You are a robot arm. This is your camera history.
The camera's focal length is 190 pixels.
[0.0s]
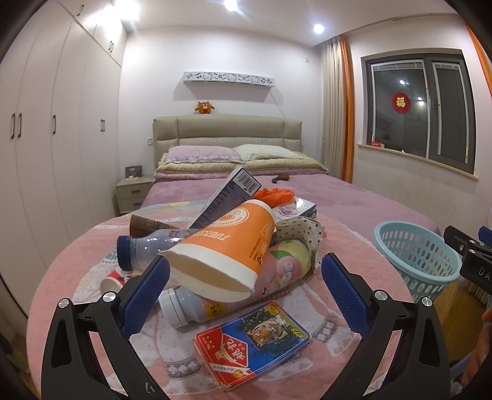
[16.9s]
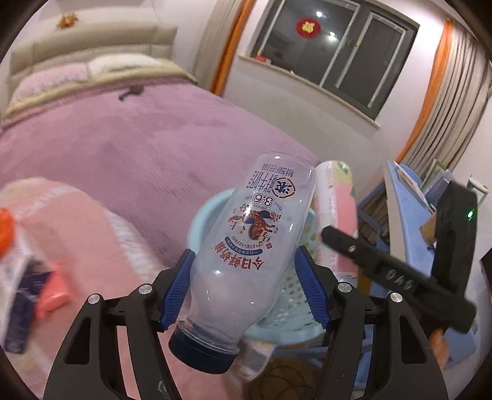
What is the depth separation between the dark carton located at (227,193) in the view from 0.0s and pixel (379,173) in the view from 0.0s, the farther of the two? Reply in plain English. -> By about 1579 mm.
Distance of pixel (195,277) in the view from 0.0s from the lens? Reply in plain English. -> Estimated at 131 mm.
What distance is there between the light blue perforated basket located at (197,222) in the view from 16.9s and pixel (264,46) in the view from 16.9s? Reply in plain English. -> I'd say 2250 mm.
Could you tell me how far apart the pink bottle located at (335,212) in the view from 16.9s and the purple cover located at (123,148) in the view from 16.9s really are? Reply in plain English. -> Estimated: 694 mm.
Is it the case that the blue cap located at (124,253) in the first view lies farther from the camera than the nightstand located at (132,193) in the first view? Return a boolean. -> false
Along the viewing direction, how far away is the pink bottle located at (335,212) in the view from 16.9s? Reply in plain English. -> Somewhere near 179 mm.
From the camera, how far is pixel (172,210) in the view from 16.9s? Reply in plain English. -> 463 mm or so.
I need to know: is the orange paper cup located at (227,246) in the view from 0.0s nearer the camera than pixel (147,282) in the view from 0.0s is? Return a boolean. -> false
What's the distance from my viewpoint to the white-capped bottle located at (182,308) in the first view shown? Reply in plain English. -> The camera is 143 mm from the white-capped bottle located at (182,308) in the first view shown.
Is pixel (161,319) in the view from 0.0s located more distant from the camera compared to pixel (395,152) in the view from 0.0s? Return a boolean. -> false
